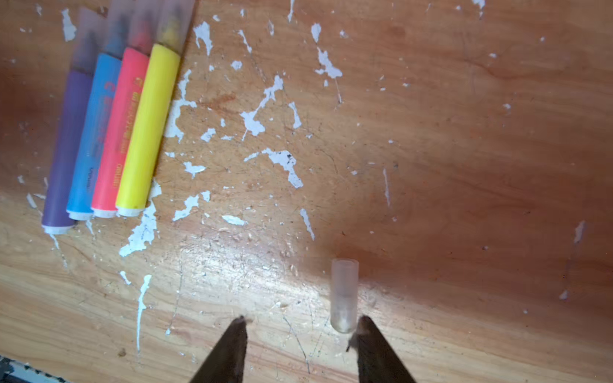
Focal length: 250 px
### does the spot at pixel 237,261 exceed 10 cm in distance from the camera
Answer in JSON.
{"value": true}

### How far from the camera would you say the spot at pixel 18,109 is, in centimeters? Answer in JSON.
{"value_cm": 17}

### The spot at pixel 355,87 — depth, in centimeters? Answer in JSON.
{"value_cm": 15}

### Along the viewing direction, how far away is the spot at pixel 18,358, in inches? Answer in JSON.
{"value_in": 7}

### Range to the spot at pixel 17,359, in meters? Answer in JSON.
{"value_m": 0.18}

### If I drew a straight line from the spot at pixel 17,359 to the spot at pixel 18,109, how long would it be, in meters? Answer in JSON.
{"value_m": 0.17}

